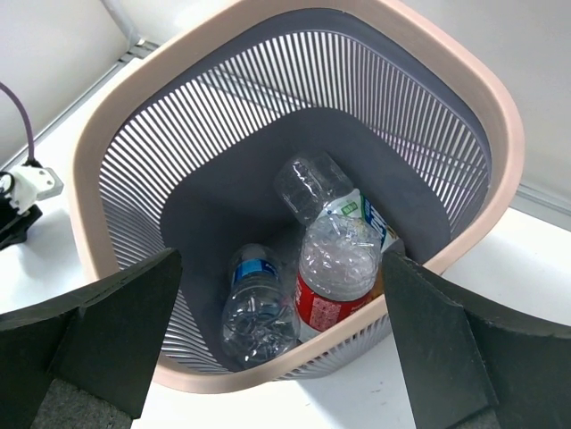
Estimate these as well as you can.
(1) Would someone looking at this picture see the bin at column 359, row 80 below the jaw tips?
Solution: No.
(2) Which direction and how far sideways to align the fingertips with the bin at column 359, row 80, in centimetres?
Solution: 6.1cm to the right to line up with the bin at column 359, row 80.
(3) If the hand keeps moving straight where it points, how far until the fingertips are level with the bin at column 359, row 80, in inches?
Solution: Still 7.7in.
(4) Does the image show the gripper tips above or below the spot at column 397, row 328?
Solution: The gripper tips appear above the spot at column 397, row 328 in the image.
